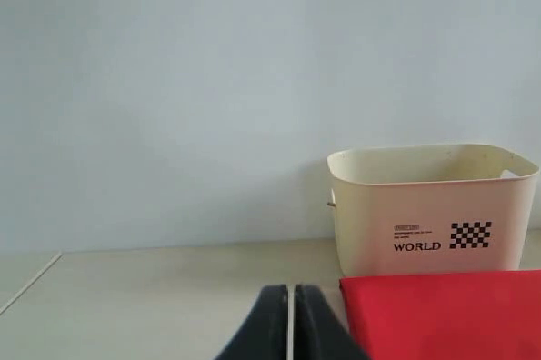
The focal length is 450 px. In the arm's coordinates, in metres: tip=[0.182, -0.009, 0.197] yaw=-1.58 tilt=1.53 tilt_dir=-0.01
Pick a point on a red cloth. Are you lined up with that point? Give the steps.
Red cloth: at (484, 345)
Spot straight below the gripper: below the image
Gap right in the image ≈ 0.172 m
Gap up in the image ≈ 0.245 m
Image right, in the arm's axes = (cos(yaw), sin(yaw)) = (cos(-1.58), sin(-1.58)) = (-0.009, -1.000)
Image up, in the arm's axes = (-sin(yaw), cos(yaw)) = (1.000, -0.009)
Move = gap right × image right + gap up × image up = 0.172 × (-0.009, -1.000) + 0.245 × (1.000, -0.009) = (0.243, -0.174) m
Target = tip + move = (0.182, -0.009) + (0.243, -0.174) = (0.425, -0.183) m
Length of the move = √(0.243² + (-0.174)²) = 0.299 m
Lined up (within 0.02 m)? 0.299 ≥ 0.02, so no
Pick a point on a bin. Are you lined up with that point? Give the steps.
Bin: at (423, 208)
Spot straight below the gripper: below the image
Gap right in the image ≈ 0.148 m
Gap up in the image ≈ 0.383 m
Image right, in the arm's axes = (cos(yaw), sin(yaw)) = (cos(-1.58), sin(-1.58)) = (-0.009, -1.000)
Image up, in the arm's axes = (-sin(yaw), cos(yaw)) = (1.000, -0.009)
Move = gap right × image right + gap up × image up = 0.148 × (-0.009, -1.000) + 0.383 × (1.000, -0.009) = (0.382, -0.151) m
Target = tip + move = (0.182, -0.009) + (0.382, -0.151) = (0.564, -0.160) m
Length of the move = √(0.382² + (-0.151)²) = 0.411 m
Lined up (within 0.02 m)? 0.411 ≥ 0.02, so no
